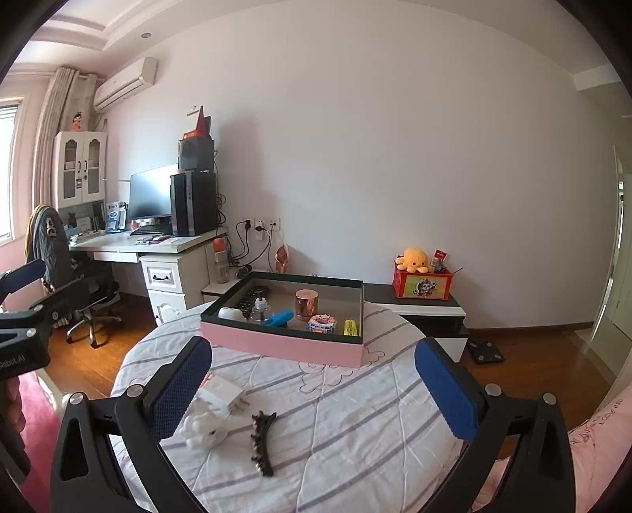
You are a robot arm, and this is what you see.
Estimate how far from the lens the point at <456, 298> is. Give it in inches.
Answer:
Somewhere near 58.1 inches.
From the camera, how far is the pink box (inches)? Don't guess: give 'not visible' if it isn't shown.
Answer:
Somewhere near 14.7 inches.
